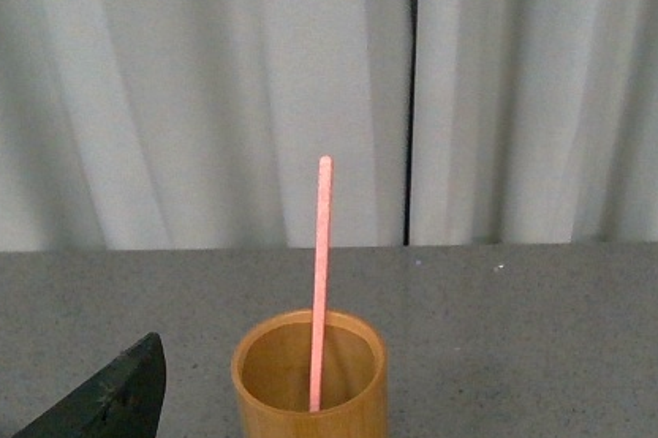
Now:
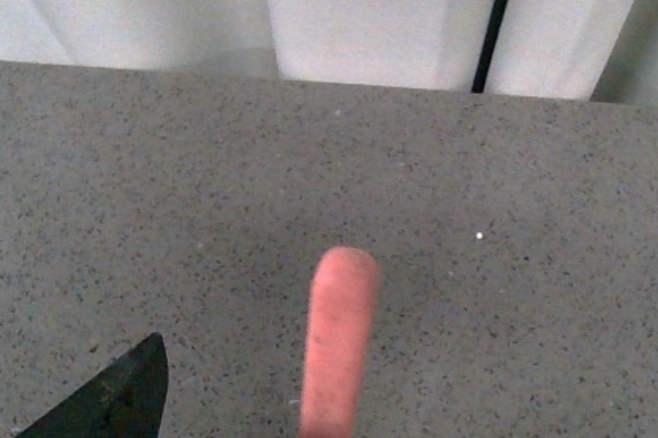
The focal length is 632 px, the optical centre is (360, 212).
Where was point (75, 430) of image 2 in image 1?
on the gripper
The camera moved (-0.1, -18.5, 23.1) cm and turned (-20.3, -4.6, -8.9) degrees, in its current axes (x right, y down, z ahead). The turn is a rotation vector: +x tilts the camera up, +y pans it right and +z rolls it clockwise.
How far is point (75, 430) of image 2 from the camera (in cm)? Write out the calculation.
In image 1: it moves with the camera, so can't triangulate
Depth by eye ≈ 7.5 cm
